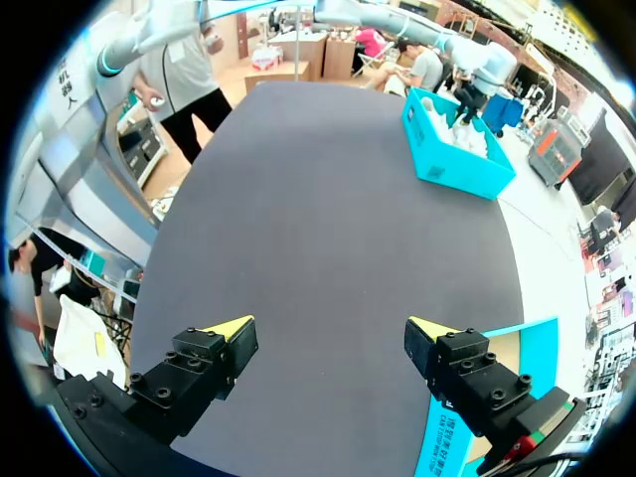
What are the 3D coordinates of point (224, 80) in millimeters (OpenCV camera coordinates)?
(-1815, -2753, 2366)

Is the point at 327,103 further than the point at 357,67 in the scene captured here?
No

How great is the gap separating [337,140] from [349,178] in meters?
0.158

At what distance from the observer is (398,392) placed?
0.298 m

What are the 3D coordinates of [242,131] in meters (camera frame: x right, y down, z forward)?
(-0.284, -0.360, 0.557)

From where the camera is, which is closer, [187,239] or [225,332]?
[225,332]

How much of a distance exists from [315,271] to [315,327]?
0.337 feet

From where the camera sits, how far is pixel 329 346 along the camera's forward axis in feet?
1.082

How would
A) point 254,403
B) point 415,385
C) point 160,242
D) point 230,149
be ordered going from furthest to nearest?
point 230,149 → point 160,242 → point 415,385 → point 254,403

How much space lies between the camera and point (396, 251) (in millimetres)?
419

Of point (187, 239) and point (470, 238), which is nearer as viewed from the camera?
point (187, 239)

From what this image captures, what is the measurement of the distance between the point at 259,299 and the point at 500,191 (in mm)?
729

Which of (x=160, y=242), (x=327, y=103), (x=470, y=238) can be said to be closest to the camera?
(x=160, y=242)

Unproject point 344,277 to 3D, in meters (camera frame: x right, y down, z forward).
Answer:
(0.023, 0.062, 0.386)

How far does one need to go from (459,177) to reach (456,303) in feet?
1.116

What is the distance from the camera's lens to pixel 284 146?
53.1 centimetres

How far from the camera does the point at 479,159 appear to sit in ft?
1.341

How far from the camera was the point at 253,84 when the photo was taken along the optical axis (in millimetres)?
1579

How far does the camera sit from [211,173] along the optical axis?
0.471 meters

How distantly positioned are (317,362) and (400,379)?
0.514 feet

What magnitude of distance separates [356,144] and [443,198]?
0.955 ft

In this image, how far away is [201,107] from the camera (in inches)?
30.41

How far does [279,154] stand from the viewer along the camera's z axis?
0.515 m
